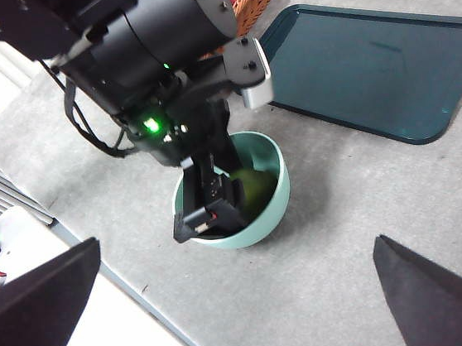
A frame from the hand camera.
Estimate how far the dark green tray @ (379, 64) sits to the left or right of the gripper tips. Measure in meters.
right by 0.158 m

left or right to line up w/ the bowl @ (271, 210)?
right

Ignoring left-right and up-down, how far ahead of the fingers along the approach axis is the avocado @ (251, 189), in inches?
7.7 in

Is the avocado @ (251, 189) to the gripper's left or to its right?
right

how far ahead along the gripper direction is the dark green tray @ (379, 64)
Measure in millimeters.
322 mm

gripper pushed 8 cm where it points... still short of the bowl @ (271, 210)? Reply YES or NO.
YES

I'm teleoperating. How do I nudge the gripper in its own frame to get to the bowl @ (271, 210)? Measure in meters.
right by 0.027 m, down by 0.076 m, forward by 0.162 m

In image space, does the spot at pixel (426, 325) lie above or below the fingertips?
below

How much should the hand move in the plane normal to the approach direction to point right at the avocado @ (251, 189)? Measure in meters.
right by 0.012 m, down by 0.074 m

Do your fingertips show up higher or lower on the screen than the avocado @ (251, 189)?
lower

